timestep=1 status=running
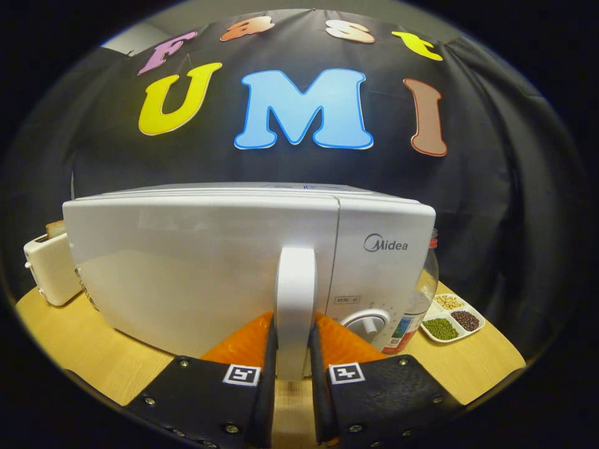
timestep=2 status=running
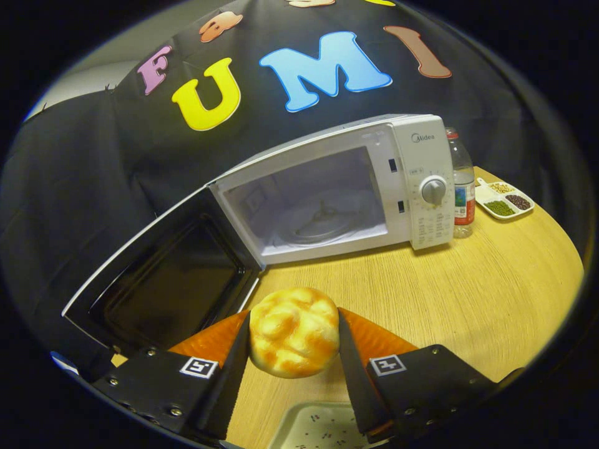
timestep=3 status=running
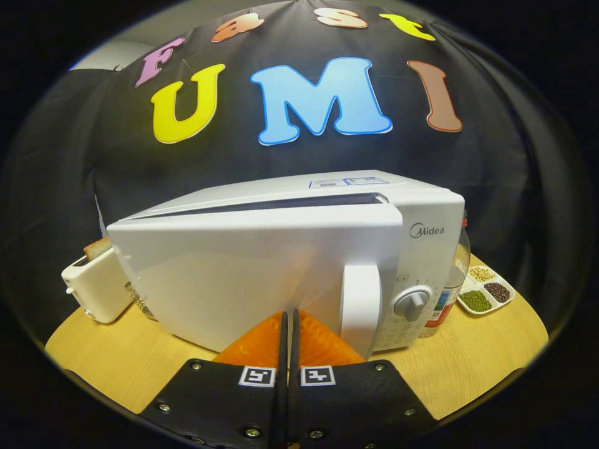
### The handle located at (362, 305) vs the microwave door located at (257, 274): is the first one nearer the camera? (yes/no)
yes

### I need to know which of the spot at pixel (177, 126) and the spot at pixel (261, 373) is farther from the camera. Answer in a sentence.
That would be the spot at pixel (177, 126).

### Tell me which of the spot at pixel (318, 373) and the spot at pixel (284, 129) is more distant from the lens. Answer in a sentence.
It's the spot at pixel (284, 129).

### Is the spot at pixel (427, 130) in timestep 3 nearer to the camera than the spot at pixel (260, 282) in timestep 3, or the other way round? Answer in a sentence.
The spot at pixel (260, 282) in timestep 3 is closer to the camera.

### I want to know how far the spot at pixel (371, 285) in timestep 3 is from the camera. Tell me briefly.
4.0 in from the camera.

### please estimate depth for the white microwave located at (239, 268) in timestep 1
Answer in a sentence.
It's about 4.7 in away.

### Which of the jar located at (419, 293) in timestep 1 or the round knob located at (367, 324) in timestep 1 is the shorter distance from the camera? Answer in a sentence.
I'd say the round knob.

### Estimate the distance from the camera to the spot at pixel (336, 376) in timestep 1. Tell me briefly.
Looks like 2.3 in.

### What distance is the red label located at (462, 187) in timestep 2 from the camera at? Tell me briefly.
9.7 in.

